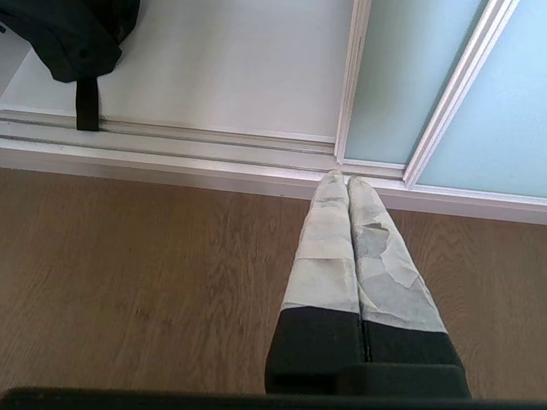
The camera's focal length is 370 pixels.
### Point [301, 113] is less than 61 cm from camera, true?
no

### Answer this for the image: point [527, 259] closer to the camera than point [205, 50]?
yes

### How far is point [190, 346] to point [171, 151]?
37.7 cm

### Between point [182, 163] and point [528, 230], how far is it?
73.9 cm

### Has point [182, 163] got more than 40 cm of space between it and the camera?
yes

### What's the camera depth reading for point [171, 151]?
75.8 cm

### What's the z-distance of point [190, 346] from the camera?
67.2 cm

### Depth estimate for point [528, 230], please.
72.9 cm

